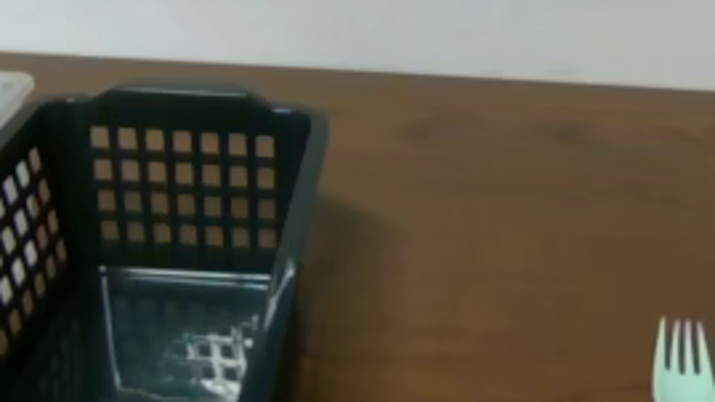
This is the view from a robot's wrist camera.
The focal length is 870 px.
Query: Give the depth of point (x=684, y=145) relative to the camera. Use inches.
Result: 20.8 in
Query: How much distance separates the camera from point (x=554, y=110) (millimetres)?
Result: 568 mm
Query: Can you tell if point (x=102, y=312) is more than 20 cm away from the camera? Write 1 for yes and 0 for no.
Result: 1
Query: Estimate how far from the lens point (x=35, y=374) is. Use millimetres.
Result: 351 mm
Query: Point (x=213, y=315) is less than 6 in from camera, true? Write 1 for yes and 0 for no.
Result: 0
